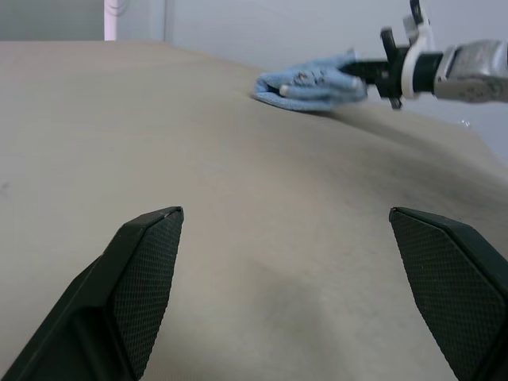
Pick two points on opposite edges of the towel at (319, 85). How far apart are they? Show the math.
Physical span ~ 13.3 cm
Edges: (261, 101), (352, 77)
Span in the image = sqrt((352 - 261)**2 + (101 - 77)**2) = 94 px
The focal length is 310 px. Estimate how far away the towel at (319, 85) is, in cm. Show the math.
Depth = focal length * physical span / span in the image = 310 * 13.3 / 94 = 43.9 cm
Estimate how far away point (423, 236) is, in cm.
8.3
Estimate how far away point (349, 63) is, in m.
0.437
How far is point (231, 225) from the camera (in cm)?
19.4
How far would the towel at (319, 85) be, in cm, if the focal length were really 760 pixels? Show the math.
Depth = focal length * physical span / span in the image = 760 * 13.3 / 94 = 107.5 cm
